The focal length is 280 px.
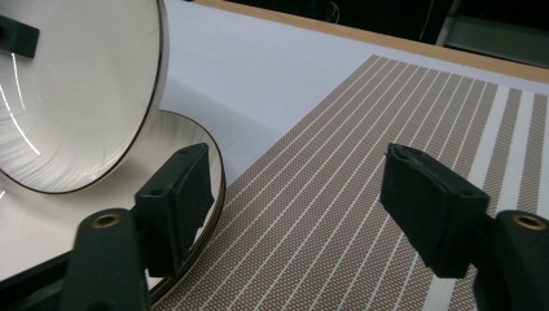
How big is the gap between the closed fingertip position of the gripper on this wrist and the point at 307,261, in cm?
9.0

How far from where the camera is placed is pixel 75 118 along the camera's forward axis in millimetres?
205

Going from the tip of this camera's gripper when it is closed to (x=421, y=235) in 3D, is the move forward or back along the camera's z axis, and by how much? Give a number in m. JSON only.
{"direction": "back", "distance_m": 0.032}

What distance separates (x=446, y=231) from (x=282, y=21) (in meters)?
0.508

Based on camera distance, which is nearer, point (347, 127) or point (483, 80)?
point (347, 127)

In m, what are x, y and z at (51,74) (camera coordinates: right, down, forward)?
(-0.167, -0.061, 0.210)

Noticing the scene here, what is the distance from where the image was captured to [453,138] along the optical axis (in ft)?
0.838

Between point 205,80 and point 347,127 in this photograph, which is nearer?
point 347,127

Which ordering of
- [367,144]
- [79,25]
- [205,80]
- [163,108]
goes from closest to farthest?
[79,25] < [367,144] < [163,108] < [205,80]

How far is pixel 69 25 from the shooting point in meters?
0.202

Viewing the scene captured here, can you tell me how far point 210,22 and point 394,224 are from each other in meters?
0.457

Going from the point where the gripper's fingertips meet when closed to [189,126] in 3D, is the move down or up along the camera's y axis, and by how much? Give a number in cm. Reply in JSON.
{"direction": "up", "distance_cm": 2.9}

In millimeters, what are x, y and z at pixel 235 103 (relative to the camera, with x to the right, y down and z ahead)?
(-43, -58, 311)

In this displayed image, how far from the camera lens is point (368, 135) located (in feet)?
0.864

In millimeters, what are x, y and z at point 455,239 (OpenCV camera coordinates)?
(46, 21, 71)

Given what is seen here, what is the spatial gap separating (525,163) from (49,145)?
0.374 metres

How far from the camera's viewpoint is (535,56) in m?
1.203

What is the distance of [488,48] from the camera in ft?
4.238

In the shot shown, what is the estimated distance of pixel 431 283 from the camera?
16.4cm

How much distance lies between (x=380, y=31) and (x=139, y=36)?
165.6 cm

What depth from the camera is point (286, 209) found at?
0.207 metres

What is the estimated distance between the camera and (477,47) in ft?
4.325

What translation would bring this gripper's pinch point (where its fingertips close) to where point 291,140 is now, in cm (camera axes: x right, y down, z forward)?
(0.8, -2.0, 14.9)

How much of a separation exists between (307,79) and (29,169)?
0.917ft

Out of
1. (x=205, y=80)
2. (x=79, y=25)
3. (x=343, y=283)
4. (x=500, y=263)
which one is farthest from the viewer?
(x=205, y=80)

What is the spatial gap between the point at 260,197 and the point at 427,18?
1.584m

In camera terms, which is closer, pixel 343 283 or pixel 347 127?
pixel 343 283
